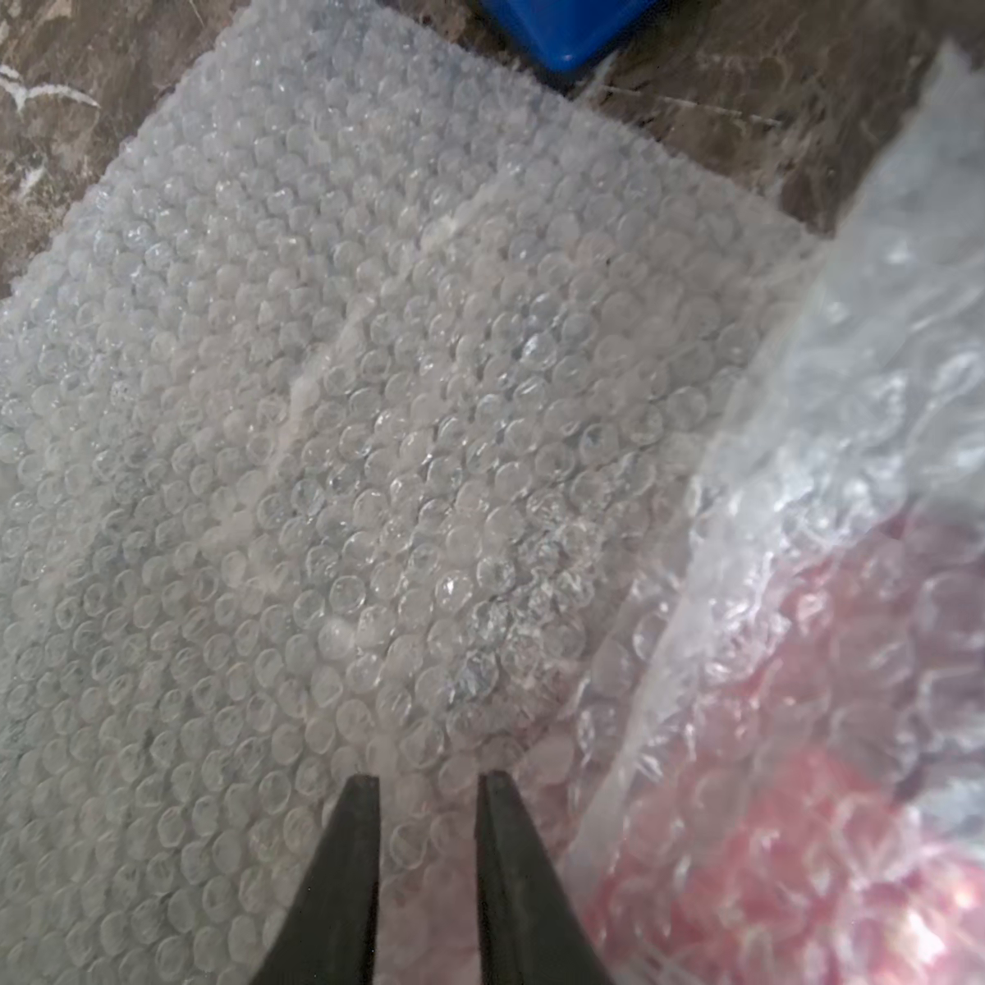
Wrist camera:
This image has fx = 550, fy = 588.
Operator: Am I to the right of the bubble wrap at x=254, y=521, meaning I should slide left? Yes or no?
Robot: Yes.
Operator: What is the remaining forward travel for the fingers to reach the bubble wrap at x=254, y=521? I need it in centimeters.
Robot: Roughly 7.8 cm.
